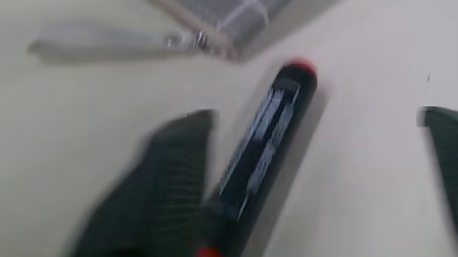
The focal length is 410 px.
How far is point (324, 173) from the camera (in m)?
0.165
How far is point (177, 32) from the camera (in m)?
0.193
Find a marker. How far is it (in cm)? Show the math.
Position in the image: (236, 203)
Edges: (215, 190), (260, 211)
Size in pixels = sqrt((260 - 215)**2 + (211 - 190)**2) = 50 px
Physical size ~ 1.7 cm
Depth = focal length * physical size / size in pixels = 410 * 1.7 / 50 = 13.9 cm
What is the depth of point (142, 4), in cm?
19.9
